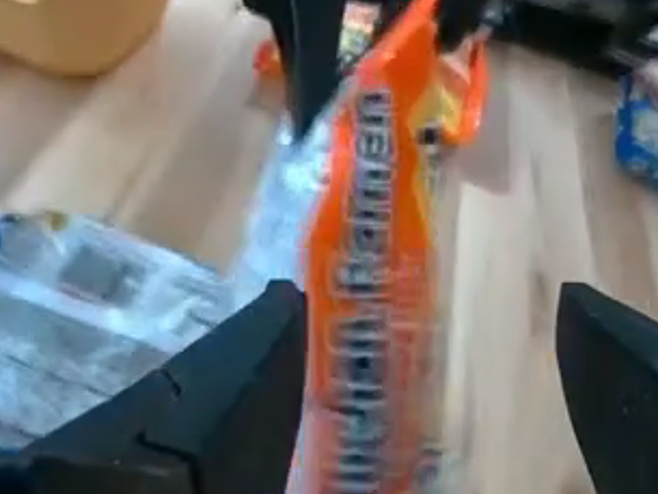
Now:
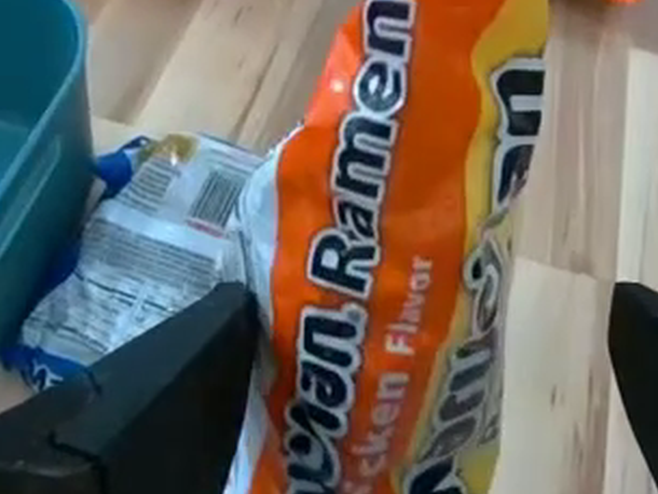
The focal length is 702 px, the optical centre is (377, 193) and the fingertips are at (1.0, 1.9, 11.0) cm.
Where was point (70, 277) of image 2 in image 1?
out of view
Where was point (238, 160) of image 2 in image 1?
[113, 237]
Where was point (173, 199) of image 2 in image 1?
[43, 265]
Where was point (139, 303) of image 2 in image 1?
out of view
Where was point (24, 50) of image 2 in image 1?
out of view
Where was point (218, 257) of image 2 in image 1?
[86, 317]
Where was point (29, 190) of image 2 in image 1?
out of view
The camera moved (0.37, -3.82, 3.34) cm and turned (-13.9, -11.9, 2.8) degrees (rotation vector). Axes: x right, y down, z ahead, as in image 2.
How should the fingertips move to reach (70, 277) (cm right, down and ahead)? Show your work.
In image 1: out of view, so can't triangulate
Depth: about 24.5 cm
Right of the camera = (x - centre x) * depth / focal length = (70 - 377) * 24.5 / 702 = -10.7 cm
Down from the camera = (y - centre y) * depth / focal length = (277 - 193) * 24.5 / 702 = 2.9 cm
From the fingertips = (right, down, depth) - fingertips = (-10.7, 2.9, 24.5) - (1.0, 1.9, 11.0) = (-11.7, 1.0, 13.5) cm
If I closed now, would that point be between the fingertips? no
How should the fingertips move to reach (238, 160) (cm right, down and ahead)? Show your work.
In image 1: (113, 237)
Lens distortion: small
Corrected for the turn = (113, 237) rotated by (13.9, 11.9, -2.8) degrees = (266, 76)
Shift in y = 76 - 160 = -84 px
Pixels from centre = 76 - 193 = -117 px
Depth = (focal length * move down - pixels from centre * move ahead) / shift = (702 * (-3.82) - (-117) * 3.34) / (-84) = (-2681.64 - (-390.78)) / (-84) = -2290.86 / (-84) = 27.3 cm
Right of the camera = (x - centre x) * depth / focal length = (238 - 377) * 27.3 / 702 = -5.4 cm
Down from the camera = (y - centre y) * depth / focal length = (160 - 193) * 27.3 / 702 = -1.3 cm
From the fingertips = (right, down, depth) - fingertips = (-5.4, -1.3, 27.3) - (1.0, 1.9, 11.0) = (-6.4, -3.2, 16.3) cm
If I closed now, would that point be between the fingertips? no
